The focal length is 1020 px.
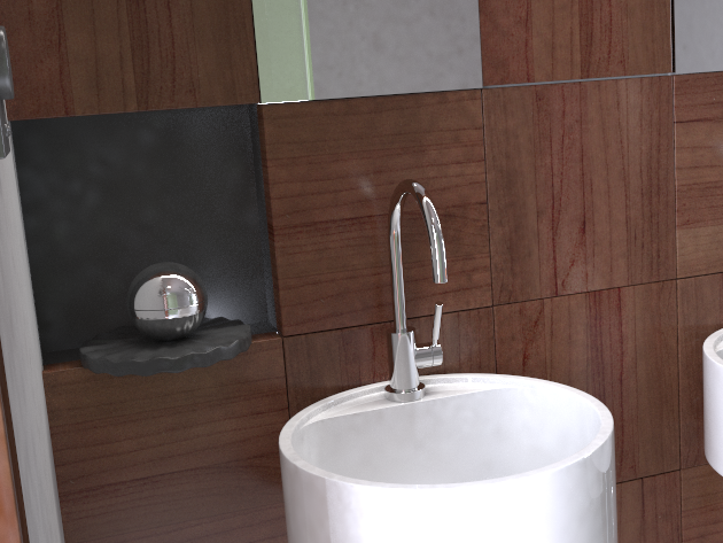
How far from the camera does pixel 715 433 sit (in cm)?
145

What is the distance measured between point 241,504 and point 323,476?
340 mm

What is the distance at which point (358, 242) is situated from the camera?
1418 millimetres

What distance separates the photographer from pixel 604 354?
5.12ft

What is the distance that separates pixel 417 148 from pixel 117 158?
41cm

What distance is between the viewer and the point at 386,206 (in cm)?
142

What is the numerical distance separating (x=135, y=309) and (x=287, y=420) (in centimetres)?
27

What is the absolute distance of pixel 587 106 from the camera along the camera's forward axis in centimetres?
148

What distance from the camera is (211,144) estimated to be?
1456 millimetres

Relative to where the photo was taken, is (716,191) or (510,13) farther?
(716,191)

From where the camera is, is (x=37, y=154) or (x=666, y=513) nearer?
(x=37, y=154)

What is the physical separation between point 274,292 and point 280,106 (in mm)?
259

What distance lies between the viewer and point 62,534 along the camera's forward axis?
1.34 metres

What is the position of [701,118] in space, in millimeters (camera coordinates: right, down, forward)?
(526, -236, 1543)

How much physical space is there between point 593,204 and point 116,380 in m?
0.73

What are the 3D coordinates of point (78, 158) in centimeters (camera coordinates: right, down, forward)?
(-38, -15, 141)

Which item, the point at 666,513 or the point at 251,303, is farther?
the point at 666,513

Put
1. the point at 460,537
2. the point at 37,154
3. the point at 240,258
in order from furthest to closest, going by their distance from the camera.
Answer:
1. the point at 240,258
2. the point at 37,154
3. the point at 460,537

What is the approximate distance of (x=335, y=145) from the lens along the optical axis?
139 centimetres

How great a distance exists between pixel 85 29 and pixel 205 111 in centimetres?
22

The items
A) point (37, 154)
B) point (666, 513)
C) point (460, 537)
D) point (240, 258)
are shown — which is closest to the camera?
point (460, 537)

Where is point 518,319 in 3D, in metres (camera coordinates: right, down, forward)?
(0.23, 0.07, 1.51)

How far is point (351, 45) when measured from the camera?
137 cm
